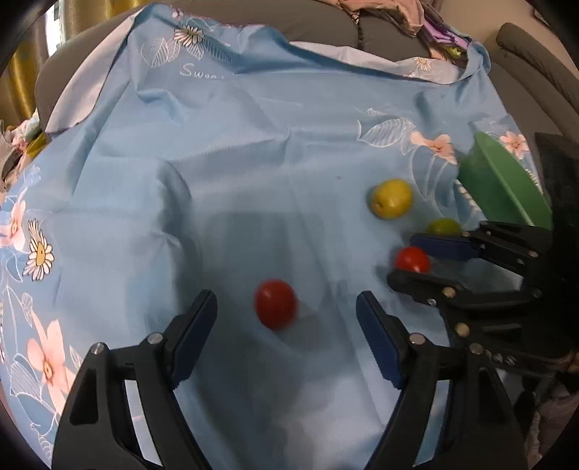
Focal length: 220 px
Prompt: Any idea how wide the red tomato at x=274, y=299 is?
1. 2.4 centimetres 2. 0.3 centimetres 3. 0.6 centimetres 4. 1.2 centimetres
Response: 1

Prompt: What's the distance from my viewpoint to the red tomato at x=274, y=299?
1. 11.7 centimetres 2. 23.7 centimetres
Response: 1

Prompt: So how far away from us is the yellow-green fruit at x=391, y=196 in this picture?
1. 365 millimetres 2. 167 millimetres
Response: 2

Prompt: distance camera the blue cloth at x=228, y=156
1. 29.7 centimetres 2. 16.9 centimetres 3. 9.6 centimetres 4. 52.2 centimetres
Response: 2

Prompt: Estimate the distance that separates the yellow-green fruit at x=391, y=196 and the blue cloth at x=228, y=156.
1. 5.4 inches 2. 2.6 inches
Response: 1

